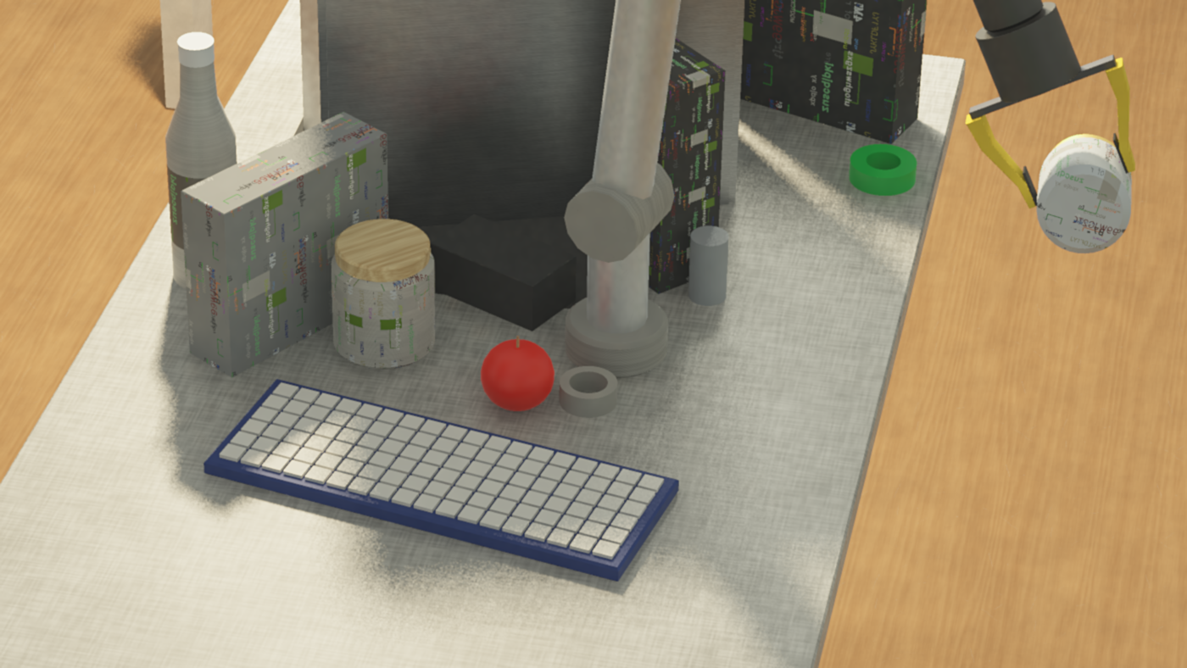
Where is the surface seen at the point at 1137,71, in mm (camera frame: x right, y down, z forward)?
(741, -357, 4826)

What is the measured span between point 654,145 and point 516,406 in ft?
0.796

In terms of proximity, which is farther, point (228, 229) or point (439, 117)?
point (439, 117)

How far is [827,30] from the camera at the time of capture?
3.272 metres

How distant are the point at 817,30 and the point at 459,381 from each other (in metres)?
0.553

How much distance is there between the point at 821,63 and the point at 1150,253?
1252 mm

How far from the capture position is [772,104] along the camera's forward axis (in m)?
3.346

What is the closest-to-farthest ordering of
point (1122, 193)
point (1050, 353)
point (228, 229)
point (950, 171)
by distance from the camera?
point (1122, 193) < point (228, 229) < point (1050, 353) < point (950, 171)

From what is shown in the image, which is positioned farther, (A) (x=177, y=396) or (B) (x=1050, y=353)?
(B) (x=1050, y=353)

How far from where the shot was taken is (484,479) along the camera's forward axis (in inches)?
111.07

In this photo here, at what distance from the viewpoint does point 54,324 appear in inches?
167.80

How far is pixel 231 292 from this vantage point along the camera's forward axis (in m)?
2.914

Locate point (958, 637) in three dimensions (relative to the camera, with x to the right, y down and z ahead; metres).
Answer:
(0.390, 0.325, 3.787)

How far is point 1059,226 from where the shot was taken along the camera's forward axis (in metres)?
2.674

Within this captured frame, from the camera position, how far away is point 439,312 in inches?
119.98

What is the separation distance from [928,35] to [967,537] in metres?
1.158

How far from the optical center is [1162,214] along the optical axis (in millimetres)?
4517
